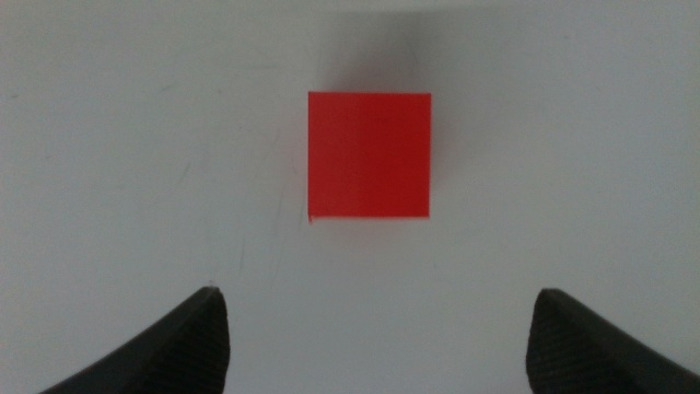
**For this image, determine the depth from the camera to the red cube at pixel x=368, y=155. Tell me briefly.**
Approximately 19.2 centimetres.

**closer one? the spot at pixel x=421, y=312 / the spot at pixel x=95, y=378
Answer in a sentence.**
The spot at pixel x=95, y=378 is nearer.

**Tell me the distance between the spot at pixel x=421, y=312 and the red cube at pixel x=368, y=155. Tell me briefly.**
Somewhere around 10.2 centimetres.

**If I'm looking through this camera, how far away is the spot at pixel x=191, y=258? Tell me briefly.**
Looks like 24.6 centimetres.

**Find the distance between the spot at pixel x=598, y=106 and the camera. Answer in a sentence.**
It's roughly 25.0 centimetres from the lens.

